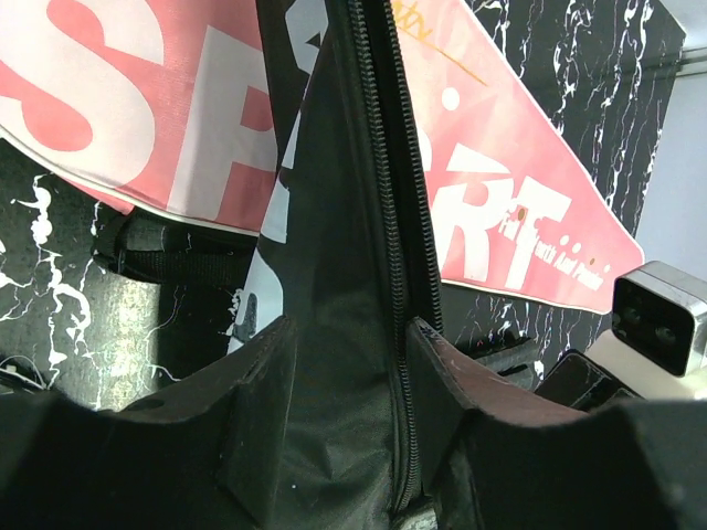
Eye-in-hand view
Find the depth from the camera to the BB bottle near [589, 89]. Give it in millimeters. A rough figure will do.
BB bottle not visible
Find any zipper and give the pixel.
[397, 293]
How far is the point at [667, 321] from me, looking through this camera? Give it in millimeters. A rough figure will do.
192 mm
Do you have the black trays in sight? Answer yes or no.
No
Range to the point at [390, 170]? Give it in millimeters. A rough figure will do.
144 mm
